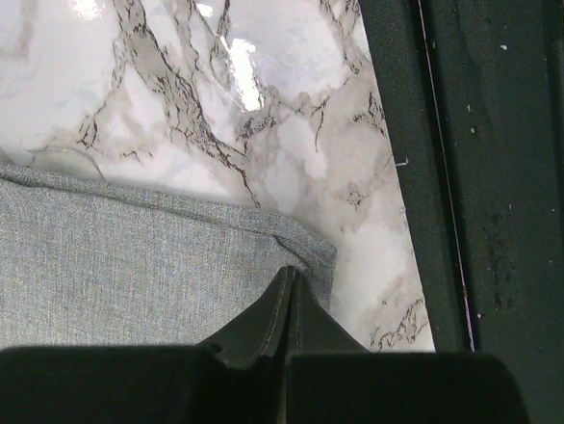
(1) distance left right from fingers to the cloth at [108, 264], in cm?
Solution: Left 9 cm
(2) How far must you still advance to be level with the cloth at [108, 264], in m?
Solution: 0.02 m
